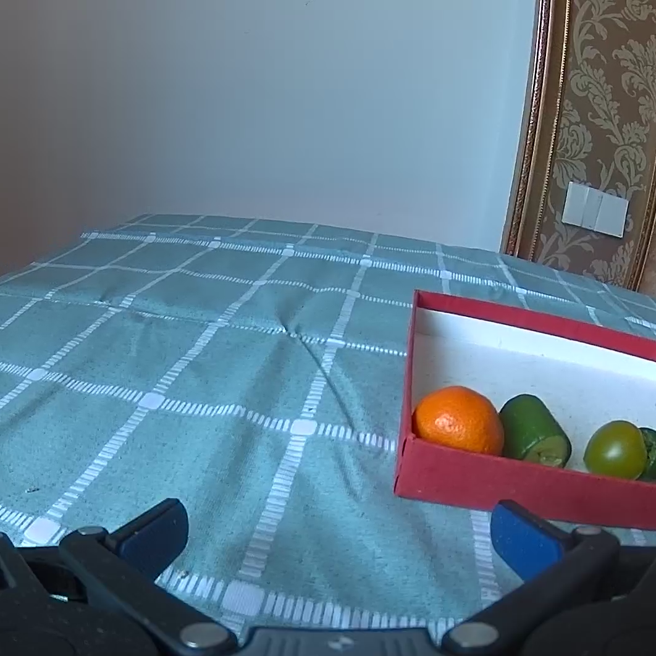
[request] Which direction, left or right, would the green tomato seen at (x=616, y=449) need to go to end up on the other side of the orange seen at (x=454, y=416) as seen by the camera?
[reply] Left
[request] After rotating the photo 90 degrees clockwise, is the green tomato seen at (x=616, y=449) lower or higher than the orange seen at (x=454, y=416)?
[reply] Lower
